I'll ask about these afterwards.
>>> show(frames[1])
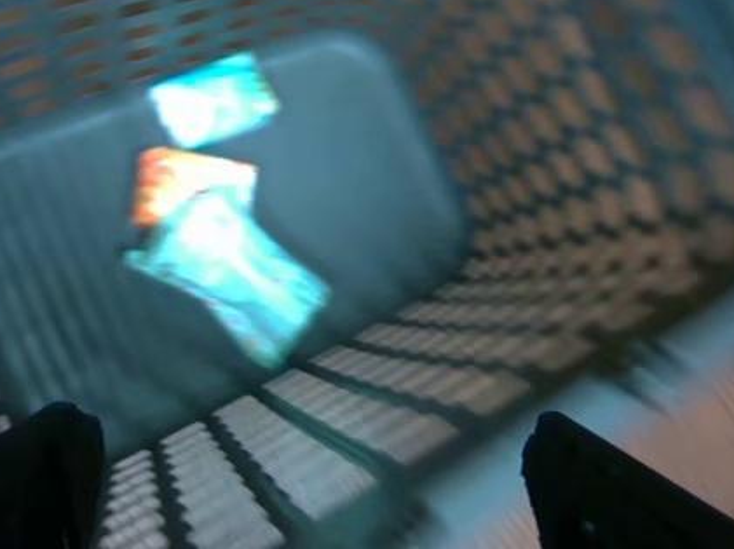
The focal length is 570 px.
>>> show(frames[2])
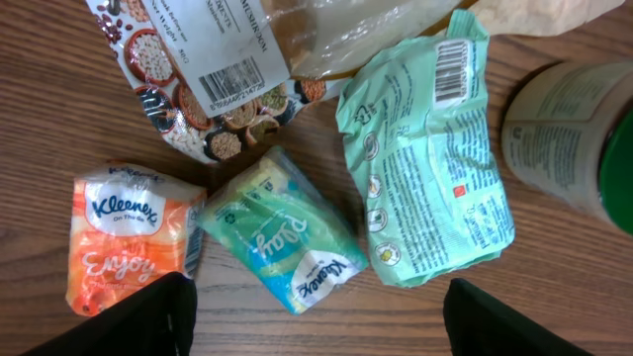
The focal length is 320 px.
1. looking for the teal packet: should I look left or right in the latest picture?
right
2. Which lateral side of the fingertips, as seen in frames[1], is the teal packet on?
left
